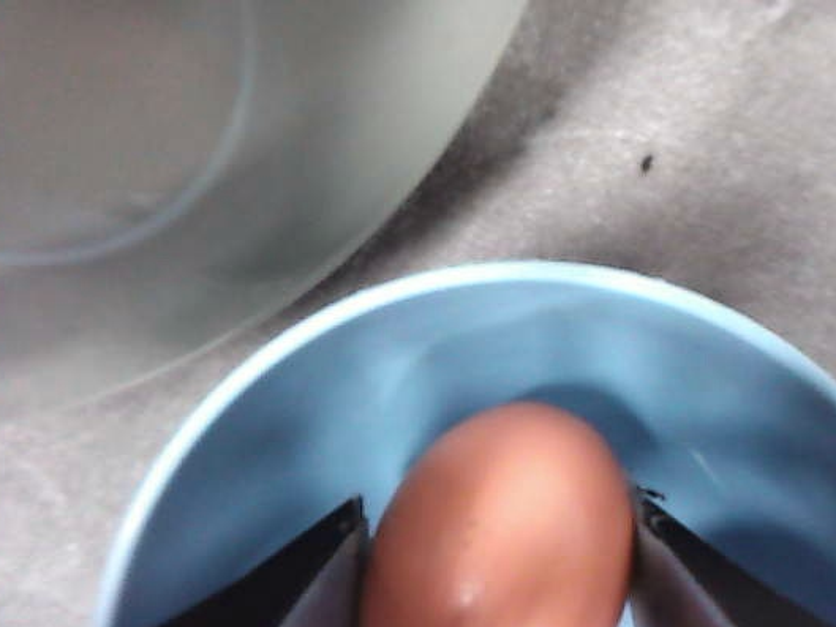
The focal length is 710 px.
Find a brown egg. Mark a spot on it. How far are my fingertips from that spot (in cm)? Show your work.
Where the fingertips would meet: pixel (497, 514), depth ≈ 13.4 cm
Brown egg: pixel (497, 575), depth ≈ 10.1 cm
Ahead = object depth − fingertip depth = 10.1 − 13.4 = -3.3 cm
Right of the fingertips ≈ 0.0 cm
Down from the fingertips ≈ 0.2 cm
Straight-line distance = √(ahead² + right² + down²) = √((-3.3)² + 0.0² + 0.2²) = 3.3 cm
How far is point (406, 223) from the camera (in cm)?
15.9
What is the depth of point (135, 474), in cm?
16.1
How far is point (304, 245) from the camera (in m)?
0.11
